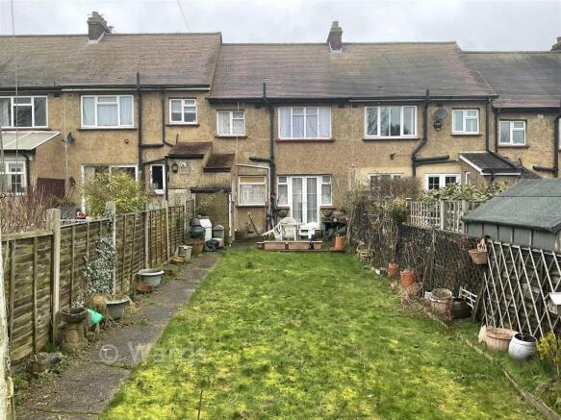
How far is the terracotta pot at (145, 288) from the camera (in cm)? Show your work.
Endpoints: (136, 287), (153, 291)
Actual span ≈ 29.8 cm
Span in the image = √((153 − 136)² + (291 − 287)²) = 17 px
Focal length ≈ 470 px
Distance = focal length × actual span / span in the image = 470 × 29.8 / 17 = 823.9 cm
